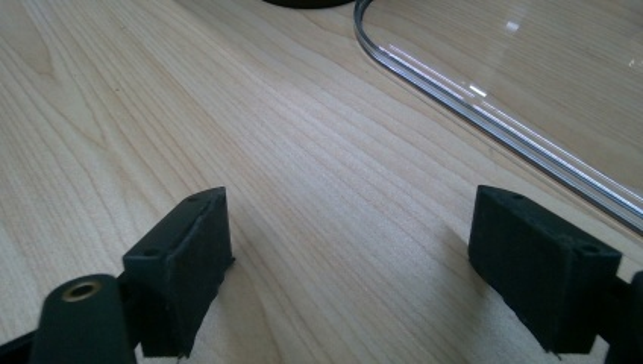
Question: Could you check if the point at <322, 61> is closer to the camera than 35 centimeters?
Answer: yep

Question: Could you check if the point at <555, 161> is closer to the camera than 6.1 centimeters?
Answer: nope

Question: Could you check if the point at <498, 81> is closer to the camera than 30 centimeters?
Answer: yep

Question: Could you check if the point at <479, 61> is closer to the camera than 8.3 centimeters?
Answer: nope

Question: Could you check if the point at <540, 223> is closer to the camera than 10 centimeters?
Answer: yep

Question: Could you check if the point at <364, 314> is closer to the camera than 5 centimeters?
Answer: nope

